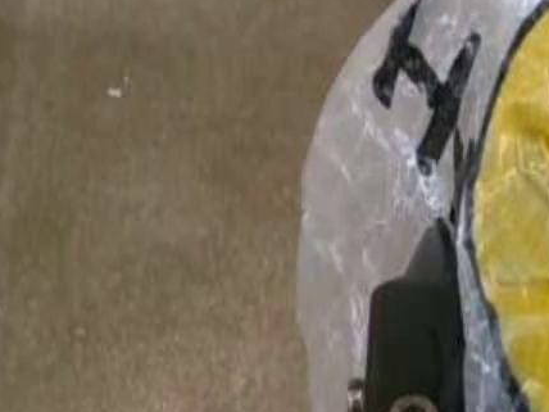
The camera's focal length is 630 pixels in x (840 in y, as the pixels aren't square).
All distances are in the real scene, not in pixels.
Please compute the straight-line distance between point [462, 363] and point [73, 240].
51.2 cm.
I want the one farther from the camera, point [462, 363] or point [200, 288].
Point [200, 288].
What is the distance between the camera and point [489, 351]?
9.6 cm.
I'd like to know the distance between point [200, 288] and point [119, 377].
9.0 cm.
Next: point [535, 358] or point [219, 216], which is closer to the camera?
Point [535, 358].
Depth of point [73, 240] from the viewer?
57.5 cm.
